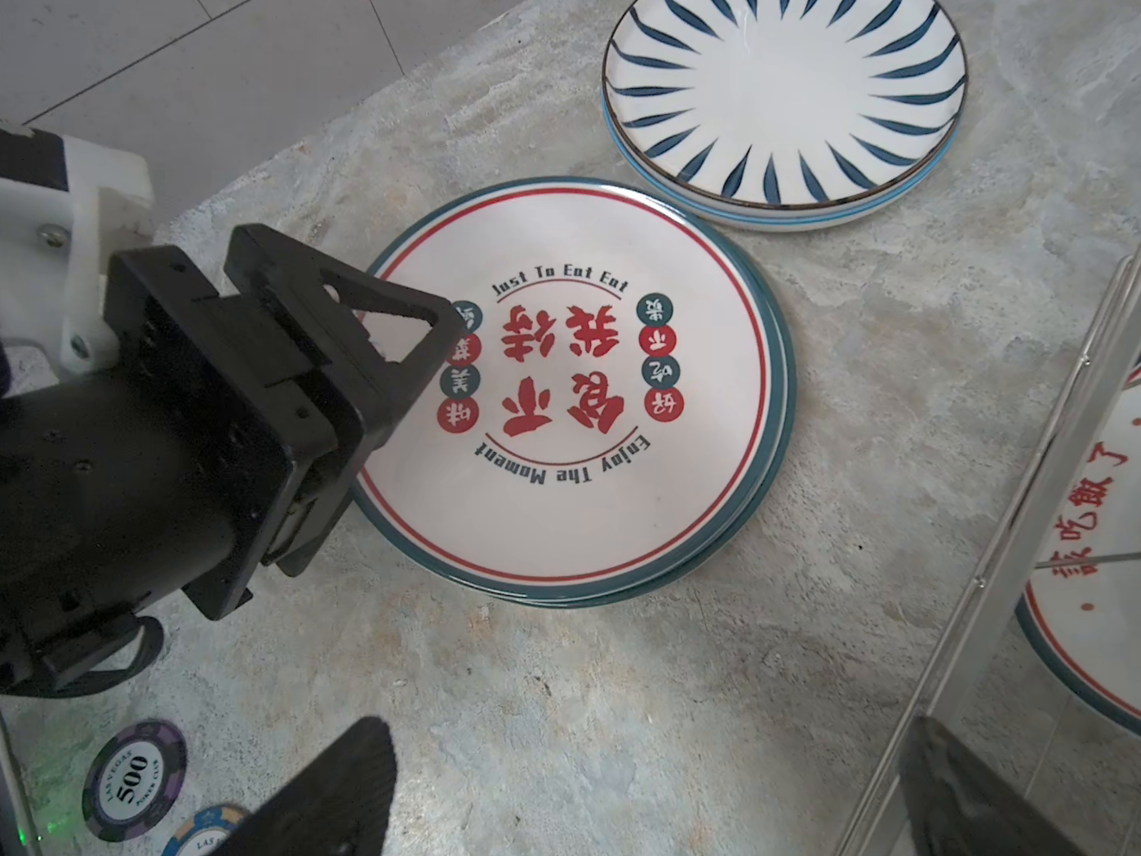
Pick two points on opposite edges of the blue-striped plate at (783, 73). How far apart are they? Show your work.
True span: about 20.1 cm
Edge pixels: (603, 87), (965, 87)
Span in the image = 965 - 603 = 362 px
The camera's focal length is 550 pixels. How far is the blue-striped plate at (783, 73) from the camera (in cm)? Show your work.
Distance = focal length * true span / span in the image = 550 * 20.1 / 362 = 30.5 cm
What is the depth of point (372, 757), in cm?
8.6
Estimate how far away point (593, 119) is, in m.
0.349
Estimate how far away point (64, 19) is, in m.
0.305
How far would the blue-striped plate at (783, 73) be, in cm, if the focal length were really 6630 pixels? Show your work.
Distance = focal length * true span / span in the image = 6630 * 20.1 / 362 = 368.1 cm
